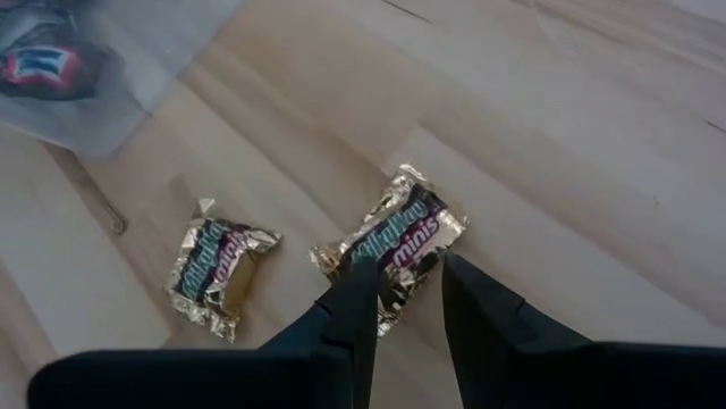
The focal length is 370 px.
<question>What's the camera's distance to the spot at (x=618, y=80)? Use mm.</question>
<answer>I'd say 128 mm.</answer>
<question>What distance separates the mini bar seen at (x=391, y=244) from the camera? Use mm.</question>
<answer>I'd estimate 117 mm.</answer>
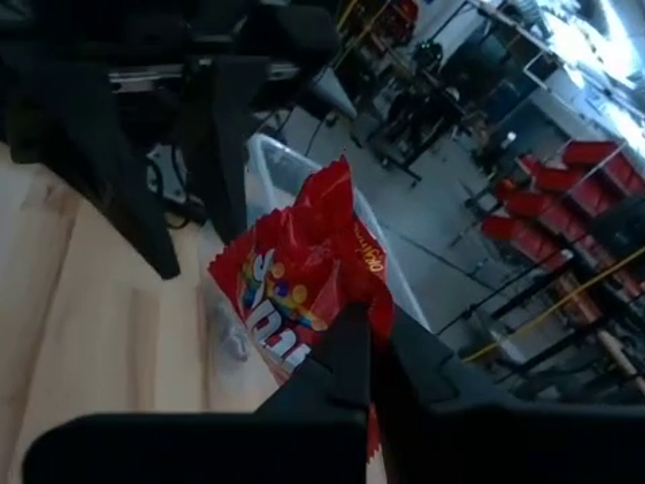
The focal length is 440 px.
<question>What's the camera's distance to the spot at (x=539, y=108)? Use mm.</question>
<answer>I'd say 4852 mm.</answer>
<question>What distance separates the red candy packet seen at (x=301, y=291) from the camera? Use mm.</question>
<answer>I'd estimate 114 mm.</answer>
